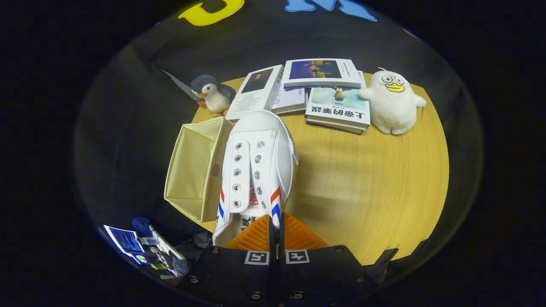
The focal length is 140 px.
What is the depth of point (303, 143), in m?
0.392
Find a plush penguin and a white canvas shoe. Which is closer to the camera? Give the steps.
Plush penguin: pixel (216, 93), depth ≈ 43.0 cm
White canvas shoe: pixel (260, 158), depth ≈ 13.4 cm
Compare the depths: 13.4 < 43.0
Closer to the camera: white canvas shoe
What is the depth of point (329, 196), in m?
0.327
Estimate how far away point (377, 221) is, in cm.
26.0
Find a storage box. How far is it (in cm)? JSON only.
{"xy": [194, 174], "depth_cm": 42.6}
